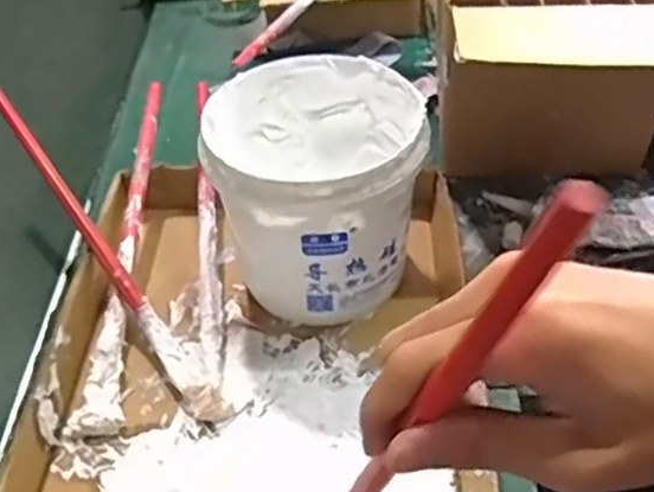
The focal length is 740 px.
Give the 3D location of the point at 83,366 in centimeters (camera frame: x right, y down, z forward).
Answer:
(-14.0, 6.9, 42.5)

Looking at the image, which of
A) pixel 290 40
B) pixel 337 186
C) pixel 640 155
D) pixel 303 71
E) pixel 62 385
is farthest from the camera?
pixel 290 40

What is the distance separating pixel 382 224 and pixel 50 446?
0.215m

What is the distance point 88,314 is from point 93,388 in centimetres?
5.0

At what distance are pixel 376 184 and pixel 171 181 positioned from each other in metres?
0.206

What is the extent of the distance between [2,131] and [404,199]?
1084 millimetres

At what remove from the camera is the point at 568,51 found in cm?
42.9

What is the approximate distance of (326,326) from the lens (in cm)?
45.1

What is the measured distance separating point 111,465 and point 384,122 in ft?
0.826

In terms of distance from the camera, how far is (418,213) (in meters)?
0.520

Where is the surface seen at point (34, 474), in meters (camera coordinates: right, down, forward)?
(-0.148, 0.116, 0.374)

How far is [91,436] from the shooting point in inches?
15.86

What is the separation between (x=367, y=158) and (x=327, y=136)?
31 mm

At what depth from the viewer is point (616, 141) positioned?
1.665 feet

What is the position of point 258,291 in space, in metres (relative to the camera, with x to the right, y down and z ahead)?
(-0.043, 0.028, 0.465)

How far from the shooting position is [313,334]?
44.9cm

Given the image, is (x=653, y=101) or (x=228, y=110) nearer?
(x=228, y=110)

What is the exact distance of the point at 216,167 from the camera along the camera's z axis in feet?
1.267

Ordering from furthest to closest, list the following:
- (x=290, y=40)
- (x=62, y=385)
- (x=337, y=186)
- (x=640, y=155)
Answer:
(x=290, y=40) → (x=640, y=155) → (x=62, y=385) → (x=337, y=186)

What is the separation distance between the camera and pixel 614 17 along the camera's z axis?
41.5 cm

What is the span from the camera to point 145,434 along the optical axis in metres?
0.403

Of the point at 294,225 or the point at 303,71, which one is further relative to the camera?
the point at 303,71
